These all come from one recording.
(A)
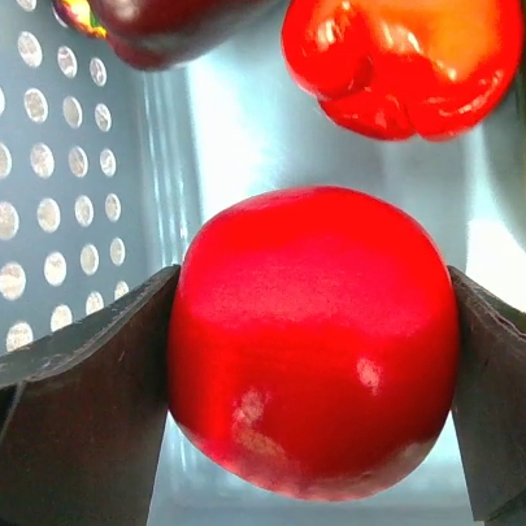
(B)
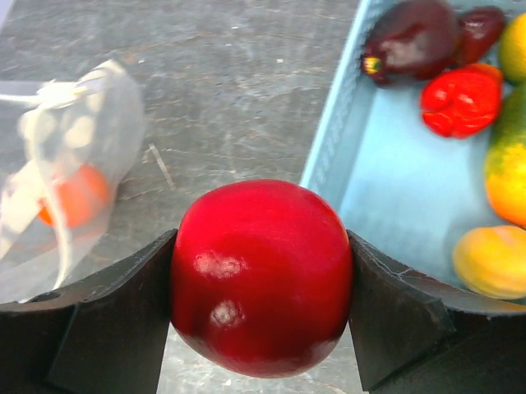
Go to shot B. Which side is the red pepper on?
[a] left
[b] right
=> [b]
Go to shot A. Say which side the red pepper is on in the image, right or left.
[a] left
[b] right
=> [b]
